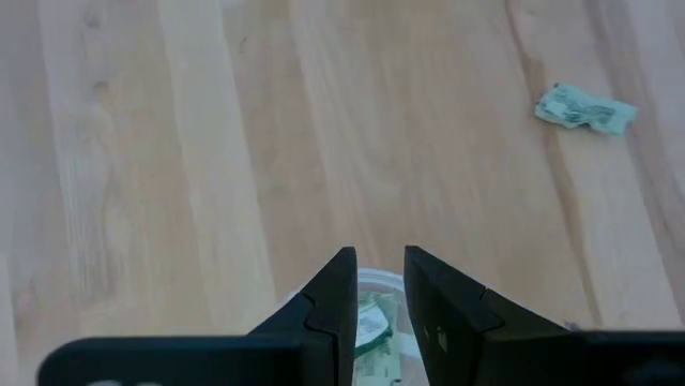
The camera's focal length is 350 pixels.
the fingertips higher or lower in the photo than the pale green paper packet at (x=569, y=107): Lower.
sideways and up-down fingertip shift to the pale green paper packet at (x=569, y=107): Right by 0.125 meters / up by 0.035 meters.
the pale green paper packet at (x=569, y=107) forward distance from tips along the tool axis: 0.118 meters.
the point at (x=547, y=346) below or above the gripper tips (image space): Below.
